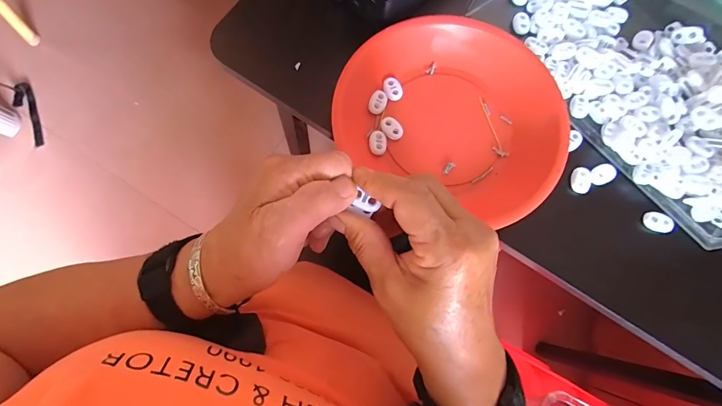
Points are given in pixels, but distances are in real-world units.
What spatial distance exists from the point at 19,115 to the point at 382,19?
130.4 cm

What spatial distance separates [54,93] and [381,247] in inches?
55.71

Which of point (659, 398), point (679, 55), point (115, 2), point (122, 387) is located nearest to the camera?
point (122, 387)

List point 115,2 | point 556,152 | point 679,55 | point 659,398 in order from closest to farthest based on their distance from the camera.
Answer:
point 556,152 < point 679,55 < point 659,398 < point 115,2

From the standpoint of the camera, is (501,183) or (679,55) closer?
(501,183)

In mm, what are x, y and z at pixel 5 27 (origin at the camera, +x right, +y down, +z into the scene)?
(-1129, -558, 1094)

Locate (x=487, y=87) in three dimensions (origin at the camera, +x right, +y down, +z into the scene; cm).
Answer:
(11.6, -10.7, 34.9)

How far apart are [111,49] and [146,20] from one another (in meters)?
0.160

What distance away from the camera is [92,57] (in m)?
1.210

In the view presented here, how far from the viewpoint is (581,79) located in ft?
1.145

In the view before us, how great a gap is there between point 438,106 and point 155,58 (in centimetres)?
130.7

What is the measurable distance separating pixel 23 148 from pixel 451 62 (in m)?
1.337

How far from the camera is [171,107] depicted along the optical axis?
4.218 feet

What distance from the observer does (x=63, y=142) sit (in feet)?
3.703

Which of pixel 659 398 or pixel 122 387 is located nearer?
pixel 122 387

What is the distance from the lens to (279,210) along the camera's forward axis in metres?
0.200

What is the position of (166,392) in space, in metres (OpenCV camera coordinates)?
(-0.094, 0.091, 0.176)

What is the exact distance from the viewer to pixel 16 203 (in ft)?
3.631

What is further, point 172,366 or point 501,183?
point 501,183

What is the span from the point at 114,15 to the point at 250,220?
147.9 cm

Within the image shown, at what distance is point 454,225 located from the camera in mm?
200

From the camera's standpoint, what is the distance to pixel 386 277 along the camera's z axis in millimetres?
215

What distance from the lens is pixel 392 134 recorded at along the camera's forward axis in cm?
33.2
